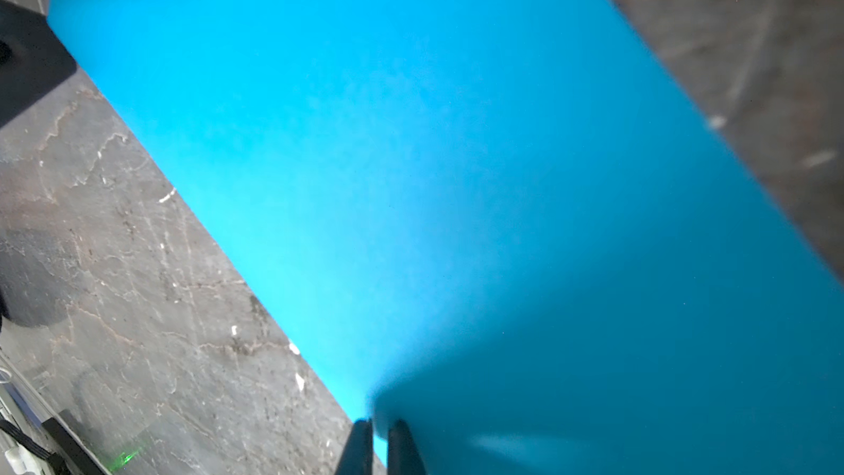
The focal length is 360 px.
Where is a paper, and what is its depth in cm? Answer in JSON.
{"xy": [390, 134], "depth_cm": 6.7}
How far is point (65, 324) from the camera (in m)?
0.230
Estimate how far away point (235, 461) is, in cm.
15.6
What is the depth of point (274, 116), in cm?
7.9
